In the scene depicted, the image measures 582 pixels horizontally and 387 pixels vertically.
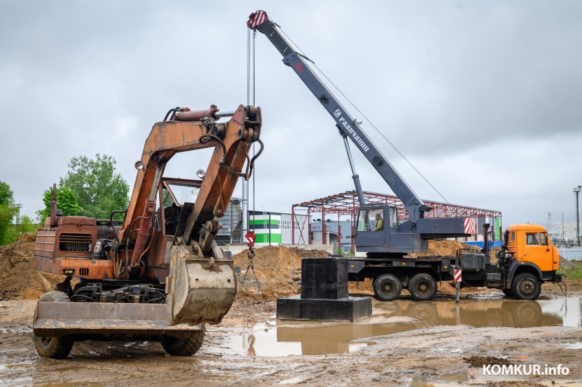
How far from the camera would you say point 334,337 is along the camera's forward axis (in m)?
11.6

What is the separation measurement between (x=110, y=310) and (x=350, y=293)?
49.4ft

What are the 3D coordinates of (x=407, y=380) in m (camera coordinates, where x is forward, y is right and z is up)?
(7.20, 1.43, -2.28)

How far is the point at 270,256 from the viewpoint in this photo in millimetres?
33938

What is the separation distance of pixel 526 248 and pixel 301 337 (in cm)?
1239

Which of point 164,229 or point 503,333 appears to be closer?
point 164,229

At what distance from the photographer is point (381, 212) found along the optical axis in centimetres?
2059

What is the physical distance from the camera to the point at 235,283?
24.4 feet

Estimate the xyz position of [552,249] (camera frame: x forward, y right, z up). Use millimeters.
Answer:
(20984, 9318, -2004)

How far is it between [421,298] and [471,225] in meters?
3.19

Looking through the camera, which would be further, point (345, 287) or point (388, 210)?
point (388, 210)

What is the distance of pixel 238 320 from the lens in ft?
46.8

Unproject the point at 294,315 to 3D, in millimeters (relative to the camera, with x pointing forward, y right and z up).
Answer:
(14398, 87, -2987)

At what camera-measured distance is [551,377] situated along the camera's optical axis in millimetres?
7117

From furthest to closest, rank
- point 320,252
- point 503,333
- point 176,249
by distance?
point 320,252 → point 503,333 → point 176,249

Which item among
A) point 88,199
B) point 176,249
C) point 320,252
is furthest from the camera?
point 88,199

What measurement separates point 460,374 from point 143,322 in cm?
424

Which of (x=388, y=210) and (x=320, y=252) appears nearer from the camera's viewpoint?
(x=388, y=210)

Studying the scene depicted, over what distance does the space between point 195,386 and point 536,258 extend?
1692 centimetres

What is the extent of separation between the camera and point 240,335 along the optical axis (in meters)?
11.9

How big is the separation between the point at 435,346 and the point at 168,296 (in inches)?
201

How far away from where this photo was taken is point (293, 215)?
52875 millimetres

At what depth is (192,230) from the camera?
8109mm
